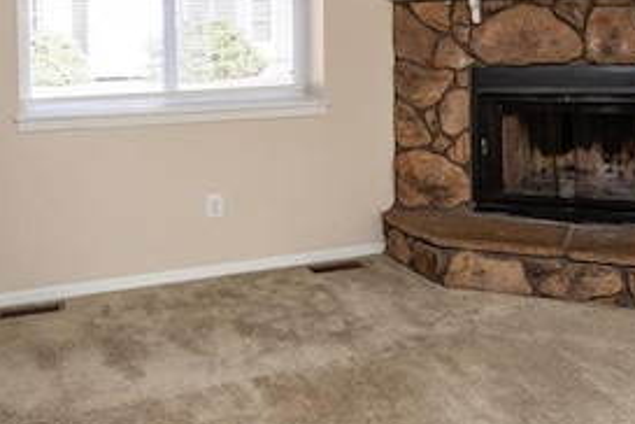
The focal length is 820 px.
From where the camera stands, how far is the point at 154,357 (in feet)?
10.00

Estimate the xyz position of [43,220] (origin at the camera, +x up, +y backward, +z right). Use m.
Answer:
(-0.03, -3.69, -1.22)

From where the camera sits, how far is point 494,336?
10.4 ft

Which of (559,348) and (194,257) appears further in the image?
(194,257)

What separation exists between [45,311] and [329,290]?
1.22 m

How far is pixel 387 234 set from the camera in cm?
424

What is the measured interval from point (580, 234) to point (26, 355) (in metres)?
2.37

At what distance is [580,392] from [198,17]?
8.02ft

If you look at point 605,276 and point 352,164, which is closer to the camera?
point 605,276

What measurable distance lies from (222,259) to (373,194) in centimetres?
86

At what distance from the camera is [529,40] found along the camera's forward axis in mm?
3847

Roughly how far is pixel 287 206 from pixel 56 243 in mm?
1103

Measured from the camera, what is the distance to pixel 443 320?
11.0 ft

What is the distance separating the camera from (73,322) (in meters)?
3.43

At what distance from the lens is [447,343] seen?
3109mm

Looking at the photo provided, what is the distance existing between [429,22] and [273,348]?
1.88 meters

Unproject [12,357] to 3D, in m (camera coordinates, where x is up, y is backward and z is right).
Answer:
(-0.51, -3.08, -1.10)

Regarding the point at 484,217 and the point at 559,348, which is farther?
the point at 484,217

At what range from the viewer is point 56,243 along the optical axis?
373cm

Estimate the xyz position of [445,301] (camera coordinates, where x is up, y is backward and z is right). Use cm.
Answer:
(-37, -356, 55)

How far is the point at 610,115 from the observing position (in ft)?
12.6
